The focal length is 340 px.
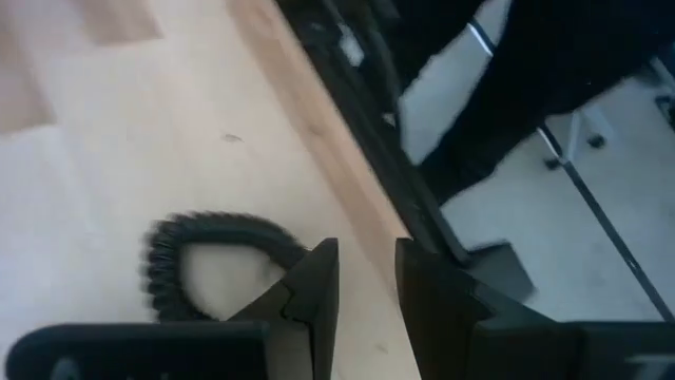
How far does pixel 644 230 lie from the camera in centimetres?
101.0

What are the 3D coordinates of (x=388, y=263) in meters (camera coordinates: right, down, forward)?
(0.019, 0.027, 0.134)

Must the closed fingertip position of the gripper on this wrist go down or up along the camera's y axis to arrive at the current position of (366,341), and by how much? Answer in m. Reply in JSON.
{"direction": "down", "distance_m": 0.033}

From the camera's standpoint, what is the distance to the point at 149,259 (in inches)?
4.09

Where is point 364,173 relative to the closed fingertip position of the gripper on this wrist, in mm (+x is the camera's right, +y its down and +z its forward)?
(0, -27, 35)

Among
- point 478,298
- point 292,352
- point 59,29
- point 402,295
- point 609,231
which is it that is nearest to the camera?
point 292,352

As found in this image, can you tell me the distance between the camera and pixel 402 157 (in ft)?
0.493

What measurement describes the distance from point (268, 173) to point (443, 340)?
3.35 inches

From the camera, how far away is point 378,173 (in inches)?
5.71

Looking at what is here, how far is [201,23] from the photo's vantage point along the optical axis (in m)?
0.141

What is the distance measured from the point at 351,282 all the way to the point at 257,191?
0.158 ft

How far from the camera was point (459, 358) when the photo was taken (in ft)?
0.209

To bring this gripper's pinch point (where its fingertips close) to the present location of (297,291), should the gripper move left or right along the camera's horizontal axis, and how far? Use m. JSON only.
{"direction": "left", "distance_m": 0.019}

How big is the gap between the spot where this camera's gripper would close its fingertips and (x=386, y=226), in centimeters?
3.2

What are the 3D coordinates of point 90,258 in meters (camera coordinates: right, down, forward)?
(-0.074, 0.019, 0.100)

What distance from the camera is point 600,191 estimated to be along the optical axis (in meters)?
1.000

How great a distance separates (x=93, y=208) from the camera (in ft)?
0.344

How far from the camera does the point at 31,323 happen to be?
3.57 inches

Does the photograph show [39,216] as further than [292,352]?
Yes

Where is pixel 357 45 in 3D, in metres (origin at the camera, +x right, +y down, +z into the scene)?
(0.007, -0.062, 0.144)

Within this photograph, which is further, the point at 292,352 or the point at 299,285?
the point at 299,285

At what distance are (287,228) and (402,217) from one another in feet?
0.160

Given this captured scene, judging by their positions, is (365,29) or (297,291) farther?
(365,29)

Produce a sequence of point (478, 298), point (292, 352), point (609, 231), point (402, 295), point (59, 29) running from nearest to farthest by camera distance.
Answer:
point (292, 352)
point (478, 298)
point (402, 295)
point (59, 29)
point (609, 231)

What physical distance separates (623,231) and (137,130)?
1241 mm
